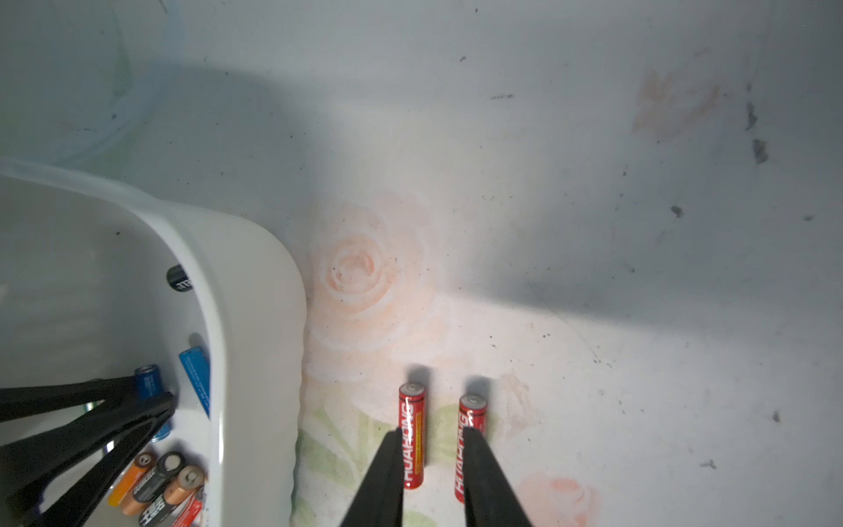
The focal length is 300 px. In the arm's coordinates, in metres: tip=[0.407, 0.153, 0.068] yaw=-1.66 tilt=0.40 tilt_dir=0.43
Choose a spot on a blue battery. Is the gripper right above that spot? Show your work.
Blue battery: pixel (147, 374)
Going straight down, the gripper lands at: (446, 364)
Offset right in the picture ≈ -0.181 m
Offset up in the picture ≈ -0.021 m
Picture right, in the arm's axes = (cos(yaw), sin(yaw)) = (cos(-1.66), sin(-1.66)) = (-0.089, -0.996)
Picture up, in the arm's axes = (-sin(yaw), cos(yaw)) = (0.996, -0.089)
Move = offset right × picture right + offset up × picture up = -0.181 × (-0.089, -0.996) + (-0.021) × (0.996, -0.089) = (-0.005, 0.182) m
Goal = tip + move = (0.407, 0.153) + (-0.005, 0.182) = (0.402, 0.335) m
Length of the move = √((-0.005)² + 0.182²) = 0.182 m
Lined up (within 0.02 m)? 0.182 ≥ 0.02, so no
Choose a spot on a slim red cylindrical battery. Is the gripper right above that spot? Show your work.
Slim red cylindrical battery: pixel (411, 392)
Going straight down, the gripper lands at: (446, 364)
Offset right in the picture ≈ -0.016 m
Offset up in the picture ≈ -0.012 m
Picture right, in the arm's axes = (cos(yaw), sin(yaw)) = (cos(-1.66), sin(-1.66)) = (-0.089, -0.996)
Picture up, in the arm's axes = (-sin(yaw), cos(yaw)) = (0.996, -0.089)
Move = offset right × picture right + offset up × picture up = -0.016 × (-0.089, -0.996) + (-0.012) × (0.996, -0.089) = (-0.011, 0.017) m
Goal = tip + move = (0.407, 0.153) + (-0.011, 0.017) = (0.396, 0.170) m
Length of the move = √((-0.011)² + 0.017²) = 0.02025 m
Lined up (within 0.02 m)? 0.02025 ≥ 0.02, so no
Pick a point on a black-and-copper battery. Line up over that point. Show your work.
Black-and-copper battery: pixel (168, 467)
Going straight down, the gripper lands at: (446, 364)
Offset right in the picture ≈ -0.172 m
Offset up in the picture ≈ -0.077 m
Picture right, in the arm's axes = (cos(yaw), sin(yaw)) = (cos(-1.66), sin(-1.66)) = (-0.089, -0.996)
Picture up, in the arm's axes = (-sin(yaw), cos(yaw)) = (0.996, -0.089)
Move = offset right × picture right + offset up × picture up = -0.172 × (-0.089, -0.996) + (-0.077) × (0.996, -0.089) = (-0.061, 0.178) m
Goal = tip + move = (0.407, 0.153) + (-0.061, 0.178) = (0.346, 0.331) m
Length of the move = √((-0.061)² + 0.178²) = 0.188 m
Lined up to begin with (within 0.02 m)? 0.188 ≥ 0.02, so no
